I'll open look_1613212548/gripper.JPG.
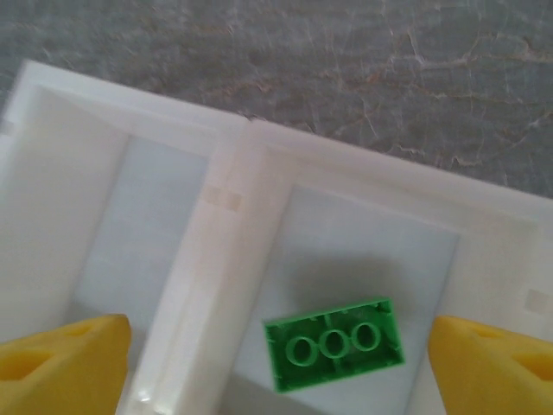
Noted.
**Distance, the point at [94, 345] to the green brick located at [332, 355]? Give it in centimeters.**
12

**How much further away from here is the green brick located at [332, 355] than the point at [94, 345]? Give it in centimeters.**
9

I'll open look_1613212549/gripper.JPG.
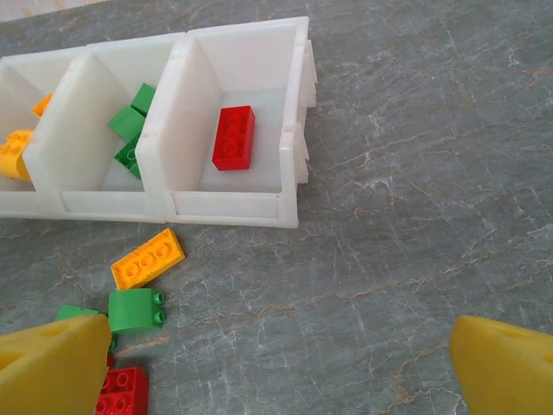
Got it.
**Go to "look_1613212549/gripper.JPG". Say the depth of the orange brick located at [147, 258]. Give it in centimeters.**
31

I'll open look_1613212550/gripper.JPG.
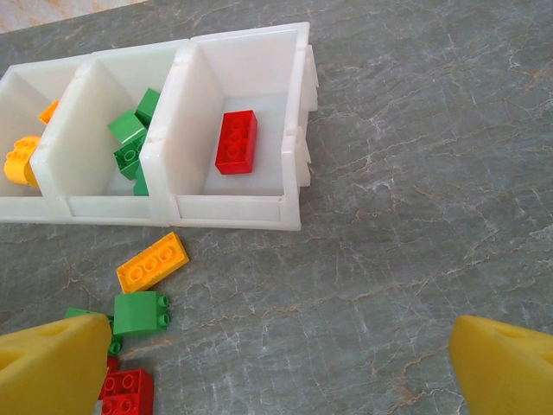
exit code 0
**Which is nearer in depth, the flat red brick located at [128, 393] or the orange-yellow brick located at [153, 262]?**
flat red brick

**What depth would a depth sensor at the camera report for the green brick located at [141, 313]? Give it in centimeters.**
28

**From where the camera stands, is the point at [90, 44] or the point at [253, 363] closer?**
point at [253, 363]

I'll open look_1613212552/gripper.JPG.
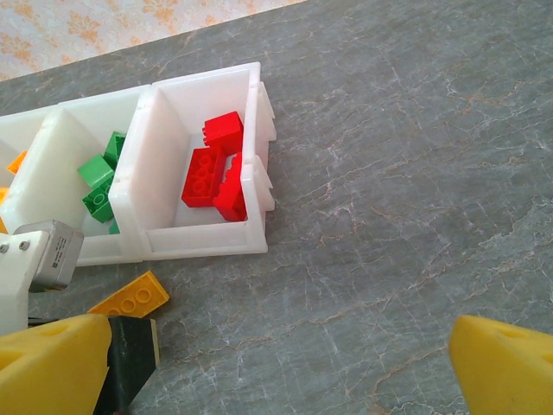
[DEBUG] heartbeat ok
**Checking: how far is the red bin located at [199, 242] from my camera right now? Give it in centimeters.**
29

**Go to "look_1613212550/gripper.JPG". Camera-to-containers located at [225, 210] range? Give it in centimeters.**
28

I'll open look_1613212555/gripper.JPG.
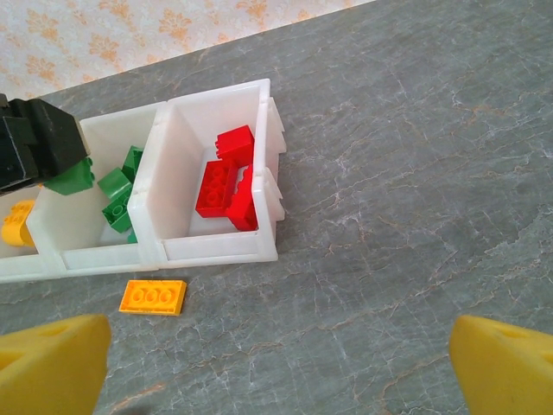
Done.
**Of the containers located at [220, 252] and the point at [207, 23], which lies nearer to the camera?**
containers located at [220, 252]

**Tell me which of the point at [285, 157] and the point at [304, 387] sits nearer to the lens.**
point at [304, 387]

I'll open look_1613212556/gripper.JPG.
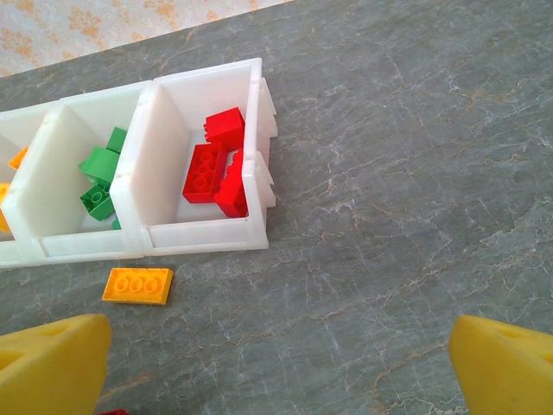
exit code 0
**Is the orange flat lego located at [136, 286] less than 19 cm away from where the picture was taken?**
nope

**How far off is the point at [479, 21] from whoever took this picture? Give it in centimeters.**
39

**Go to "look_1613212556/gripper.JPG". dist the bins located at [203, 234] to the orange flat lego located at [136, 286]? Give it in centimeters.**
9

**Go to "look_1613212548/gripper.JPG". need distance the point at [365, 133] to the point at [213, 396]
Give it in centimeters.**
18

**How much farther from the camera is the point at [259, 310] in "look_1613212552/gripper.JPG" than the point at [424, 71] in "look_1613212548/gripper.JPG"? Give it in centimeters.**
8

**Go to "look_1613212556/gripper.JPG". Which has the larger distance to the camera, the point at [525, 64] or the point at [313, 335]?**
point at [525, 64]

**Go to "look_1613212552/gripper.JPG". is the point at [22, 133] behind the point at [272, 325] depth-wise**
yep

